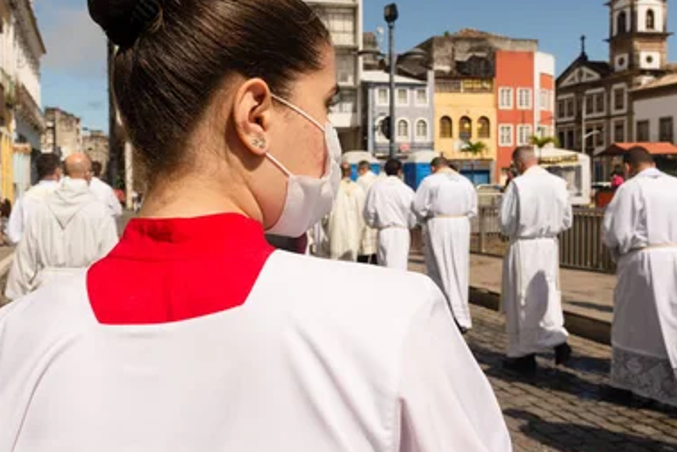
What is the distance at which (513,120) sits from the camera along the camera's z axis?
209 feet

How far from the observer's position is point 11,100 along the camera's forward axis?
102 ft

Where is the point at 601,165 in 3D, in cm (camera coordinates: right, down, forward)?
(1678, -393, 5045)

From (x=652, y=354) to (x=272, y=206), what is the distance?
5.52m

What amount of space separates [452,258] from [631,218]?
3.29 metres

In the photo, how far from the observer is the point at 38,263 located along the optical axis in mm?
6326

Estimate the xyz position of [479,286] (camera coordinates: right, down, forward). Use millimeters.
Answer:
(2114, 910, 11785)

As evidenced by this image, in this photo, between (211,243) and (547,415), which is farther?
(547,415)

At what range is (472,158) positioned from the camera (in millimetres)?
60415

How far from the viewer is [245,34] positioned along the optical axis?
1111 millimetres

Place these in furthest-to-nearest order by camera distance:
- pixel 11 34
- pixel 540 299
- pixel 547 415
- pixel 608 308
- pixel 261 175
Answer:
pixel 11 34 → pixel 608 308 → pixel 540 299 → pixel 547 415 → pixel 261 175

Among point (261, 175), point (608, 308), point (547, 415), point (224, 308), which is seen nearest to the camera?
point (224, 308)

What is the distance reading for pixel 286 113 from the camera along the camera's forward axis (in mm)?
1177

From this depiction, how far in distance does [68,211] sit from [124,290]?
221 inches

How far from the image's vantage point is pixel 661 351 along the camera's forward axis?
596cm

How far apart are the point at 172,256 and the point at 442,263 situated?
8.38m

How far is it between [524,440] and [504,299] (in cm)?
250

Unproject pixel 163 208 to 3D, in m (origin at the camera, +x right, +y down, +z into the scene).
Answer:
(-0.26, -0.03, 1.14)

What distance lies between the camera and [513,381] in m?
6.87

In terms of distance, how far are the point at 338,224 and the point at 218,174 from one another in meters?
10.8

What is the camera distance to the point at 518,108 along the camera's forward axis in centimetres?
6409

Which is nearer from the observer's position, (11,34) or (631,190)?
(631,190)
